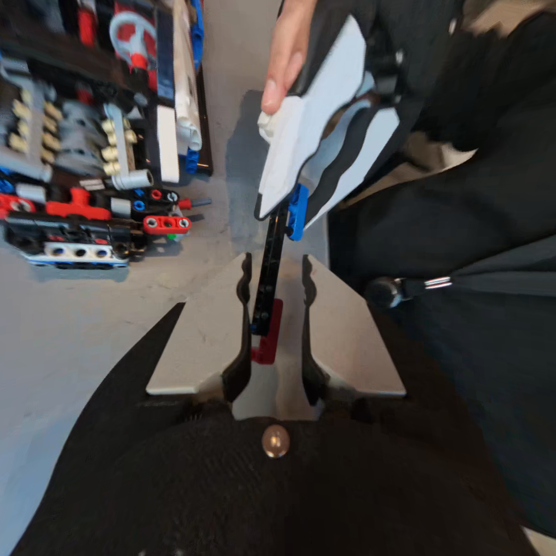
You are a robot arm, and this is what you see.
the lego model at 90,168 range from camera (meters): 0.111
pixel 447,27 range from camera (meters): 0.131
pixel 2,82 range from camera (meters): 0.099
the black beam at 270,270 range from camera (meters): 0.135
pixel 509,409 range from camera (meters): 0.151
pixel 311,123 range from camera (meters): 0.123
